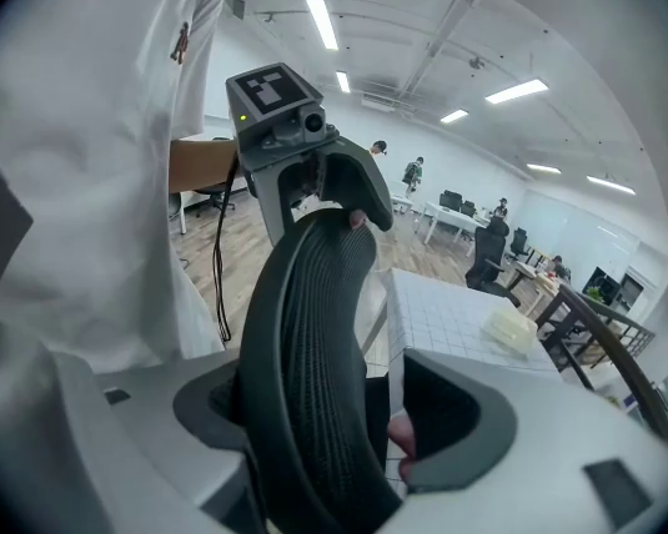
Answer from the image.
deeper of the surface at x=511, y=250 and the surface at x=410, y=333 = The surface at x=511, y=250.
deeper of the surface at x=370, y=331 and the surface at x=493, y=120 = The surface at x=493, y=120.
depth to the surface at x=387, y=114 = 14.2 ft.
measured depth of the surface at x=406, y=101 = 12.8 ft.
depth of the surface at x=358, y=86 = 12.8 ft.
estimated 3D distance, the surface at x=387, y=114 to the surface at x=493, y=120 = 10.0 ft.
